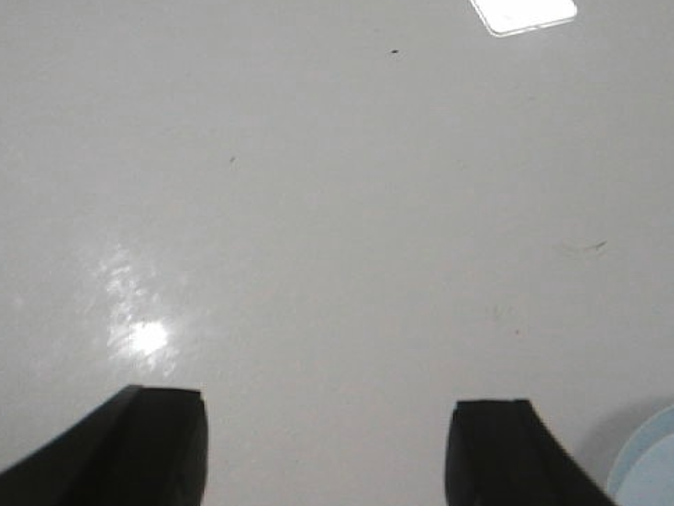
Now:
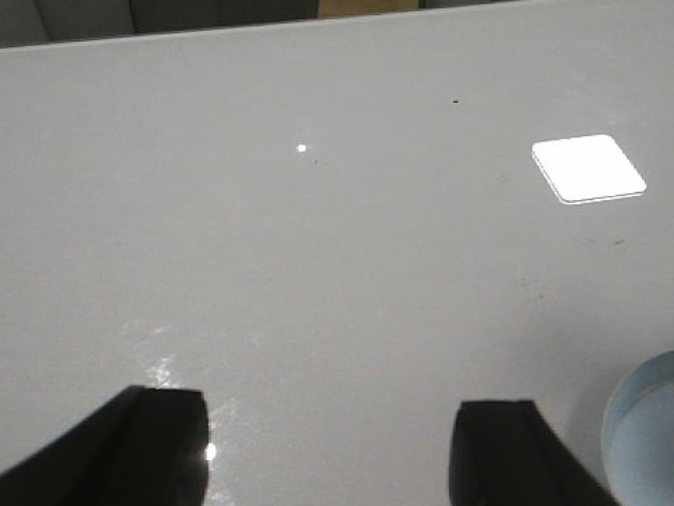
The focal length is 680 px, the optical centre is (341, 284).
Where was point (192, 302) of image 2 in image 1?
[103, 387]
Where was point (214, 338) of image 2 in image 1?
hidden
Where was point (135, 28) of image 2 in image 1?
out of view
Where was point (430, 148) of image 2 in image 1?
[372, 122]
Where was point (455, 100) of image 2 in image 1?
[396, 45]
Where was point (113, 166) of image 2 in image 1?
out of view
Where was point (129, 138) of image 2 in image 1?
out of view
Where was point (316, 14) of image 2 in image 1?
out of view
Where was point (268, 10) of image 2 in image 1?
out of view
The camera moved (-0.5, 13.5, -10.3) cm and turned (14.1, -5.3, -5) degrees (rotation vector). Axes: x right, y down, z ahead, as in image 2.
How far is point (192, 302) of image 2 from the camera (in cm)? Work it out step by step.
In image 1: (103, 387)
Lens distortion: small
Corrected for the turn = (103, 387) rotated by (-14.1, 5.3, 5) degrees = (143, 543)
Disparity in y = 543 − 302 = 241 px
Pixels from centre = 543 − 284 = 259 px
Depth = (focal length × move down − pixels from centre × move ahead) ÷ disparity = (680 × 13.5 − 259 × (-10.3)) ÷ 241 = (9180 − (-2667.7)) ÷ 241 = 11847.7 ÷ 241 = 49.2 cm
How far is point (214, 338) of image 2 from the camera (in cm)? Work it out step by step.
In image 1: hidden, so can't triangulate
Depth by eye ≈ 47.2 cm
